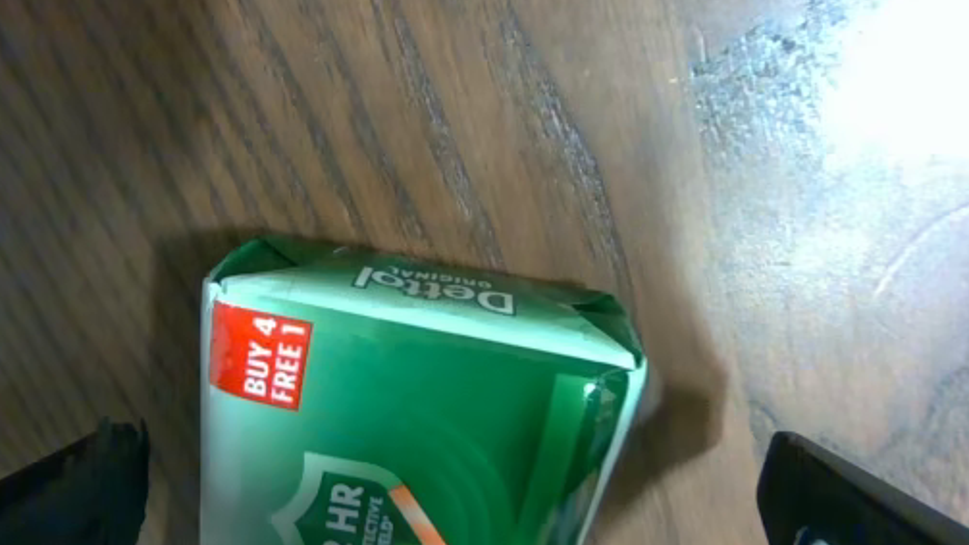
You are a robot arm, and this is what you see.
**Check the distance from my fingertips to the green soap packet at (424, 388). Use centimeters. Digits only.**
3

